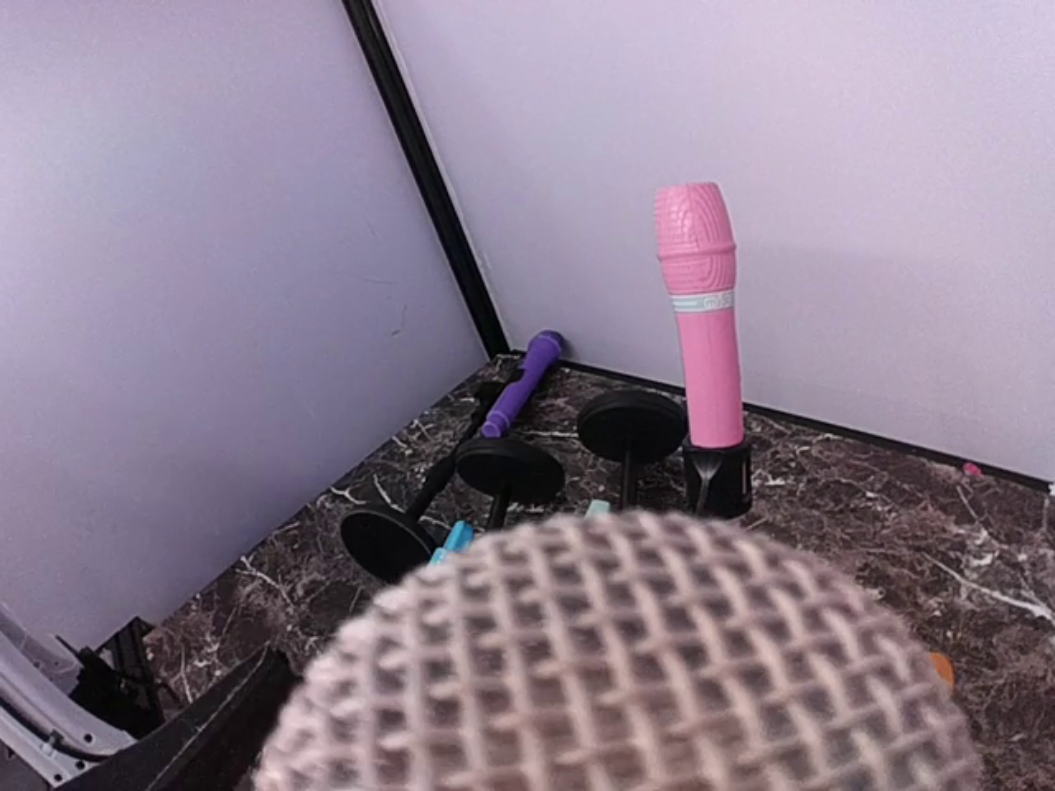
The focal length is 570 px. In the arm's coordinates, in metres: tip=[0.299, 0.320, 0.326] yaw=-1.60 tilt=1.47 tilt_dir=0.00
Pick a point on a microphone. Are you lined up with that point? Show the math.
Microphone: pixel (694, 229)
Where the gripper would land if lowered vertically: below the picture
Offset right in the picture ~ 0.097 m
Offset up in the picture ~ 0.228 m
Picture right, in the arm's axes = (cos(yaw), sin(yaw)) = (cos(-1.60), sin(-1.60)) = (-0.029, -1.000)
Picture up, in the arm's axes = (-sin(yaw), cos(yaw)) = (1.000, -0.029)
Move = offset right * picture right + offset up * picture up = 0.097 * (-0.029, -1.000) + 0.228 * (1.000, -0.029) = (0.225, -0.104) m
New position = tip + move = (0.299, 0.320) + (0.225, -0.104) = (0.524, 0.216) m
Distance to move = sqrt(0.225**2 + (-0.104)**2) = 0.248 m
Lined up (within 0.02 m)? 0.248 >= 0.02, so no
